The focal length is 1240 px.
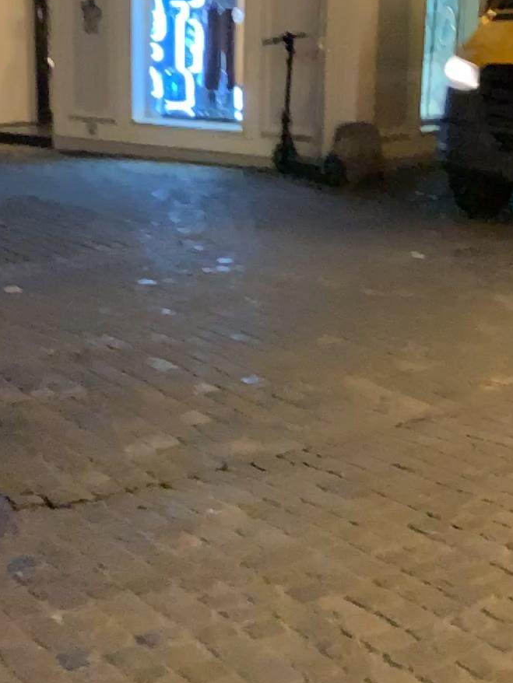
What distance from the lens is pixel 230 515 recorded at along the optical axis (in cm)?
346

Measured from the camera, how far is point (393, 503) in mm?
3530

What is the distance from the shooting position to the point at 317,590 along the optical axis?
9.81ft

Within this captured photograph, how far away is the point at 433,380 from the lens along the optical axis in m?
4.71

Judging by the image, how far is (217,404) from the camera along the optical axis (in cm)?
441
